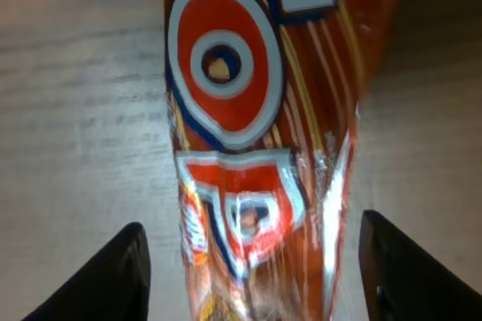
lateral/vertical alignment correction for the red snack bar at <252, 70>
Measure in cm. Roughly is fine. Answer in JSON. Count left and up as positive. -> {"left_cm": 0, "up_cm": 4}
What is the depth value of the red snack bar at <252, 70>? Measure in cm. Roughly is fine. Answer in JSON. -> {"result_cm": 8}
